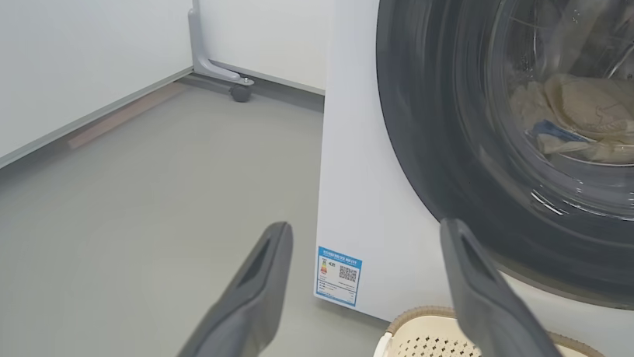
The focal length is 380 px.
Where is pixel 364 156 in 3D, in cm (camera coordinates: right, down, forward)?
(5.1, -2.4, 40.4)

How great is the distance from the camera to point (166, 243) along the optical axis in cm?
65.9

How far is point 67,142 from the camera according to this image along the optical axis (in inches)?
33.26

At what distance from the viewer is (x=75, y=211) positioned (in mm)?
699

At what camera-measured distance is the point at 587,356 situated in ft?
1.27

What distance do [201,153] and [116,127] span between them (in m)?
0.22

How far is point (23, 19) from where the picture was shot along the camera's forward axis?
70.4 cm

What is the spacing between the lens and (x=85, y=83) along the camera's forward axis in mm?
864

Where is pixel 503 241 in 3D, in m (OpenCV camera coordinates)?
(0.193, 0.065, 0.375)

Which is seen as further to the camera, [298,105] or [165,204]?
[298,105]

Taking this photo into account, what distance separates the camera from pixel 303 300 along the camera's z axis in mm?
587

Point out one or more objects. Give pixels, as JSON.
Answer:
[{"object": "clothes", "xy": [592, 114]}]

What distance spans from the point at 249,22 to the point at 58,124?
1.660 ft

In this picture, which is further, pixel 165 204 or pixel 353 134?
pixel 165 204

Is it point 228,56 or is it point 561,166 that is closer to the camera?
point 561,166

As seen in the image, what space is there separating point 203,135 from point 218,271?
1.317 ft

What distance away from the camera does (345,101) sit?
0.38 meters

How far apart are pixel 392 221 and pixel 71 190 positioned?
2.016 feet
